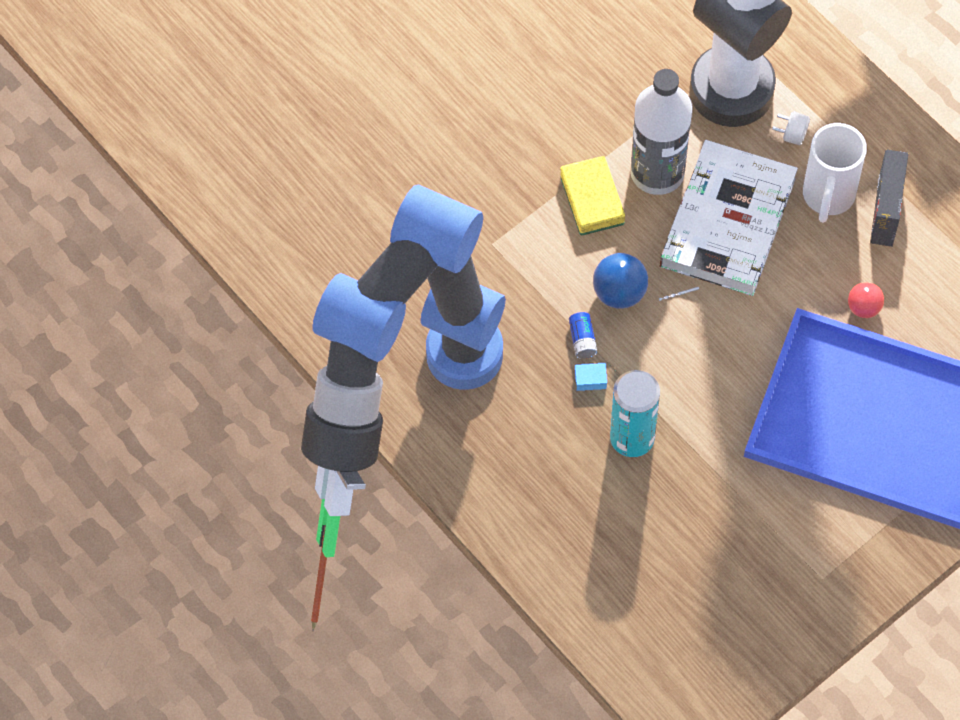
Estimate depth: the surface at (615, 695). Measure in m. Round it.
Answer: About 3.1 meters from the camera.
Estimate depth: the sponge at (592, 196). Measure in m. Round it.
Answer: About 3.4 meters from the camera.
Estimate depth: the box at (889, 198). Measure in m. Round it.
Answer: About 3.3 meters from the camera.
